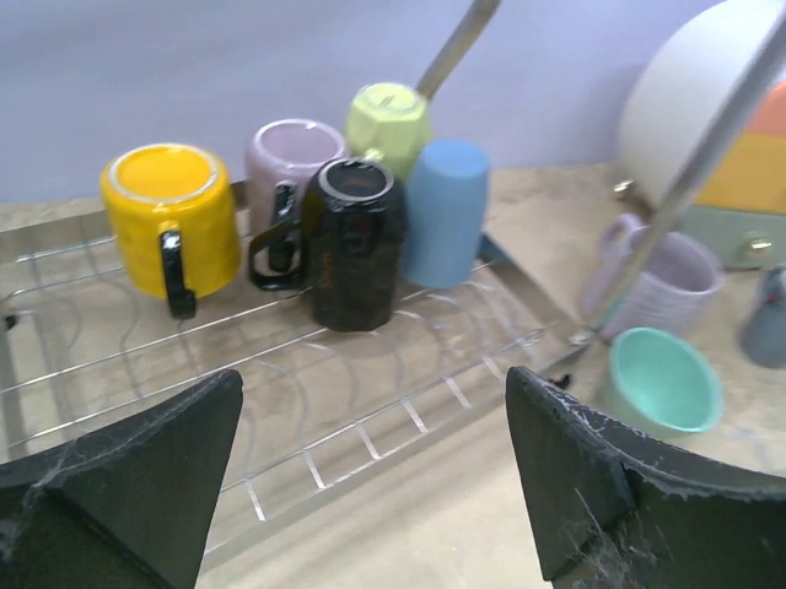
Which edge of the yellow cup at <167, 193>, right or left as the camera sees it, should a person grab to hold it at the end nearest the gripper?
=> right
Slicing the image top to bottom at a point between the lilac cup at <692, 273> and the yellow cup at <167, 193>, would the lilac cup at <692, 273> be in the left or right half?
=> right
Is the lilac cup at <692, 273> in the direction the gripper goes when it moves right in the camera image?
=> yes
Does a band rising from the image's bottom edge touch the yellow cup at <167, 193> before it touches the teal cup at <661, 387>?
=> no
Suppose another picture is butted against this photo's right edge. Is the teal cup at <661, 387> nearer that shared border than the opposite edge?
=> yes
